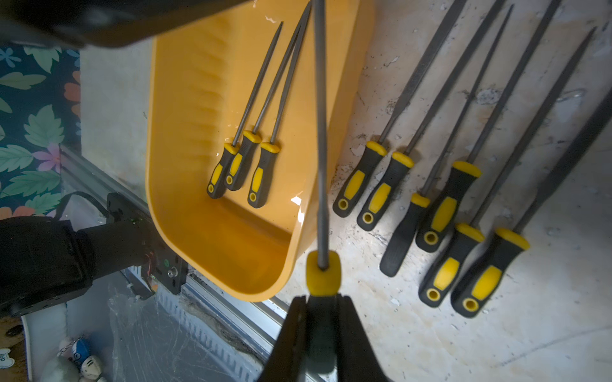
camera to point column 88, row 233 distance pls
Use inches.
Somewhere near 10.8 inches.
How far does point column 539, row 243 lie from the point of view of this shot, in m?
0.133 meters from the camera.
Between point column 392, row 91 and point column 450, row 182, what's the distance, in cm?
~7.2 centimeters
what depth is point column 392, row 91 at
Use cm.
Depth: 15.7 centimeters.
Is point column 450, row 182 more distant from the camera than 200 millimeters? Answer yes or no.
no
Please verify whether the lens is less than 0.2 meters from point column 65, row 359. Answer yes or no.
no
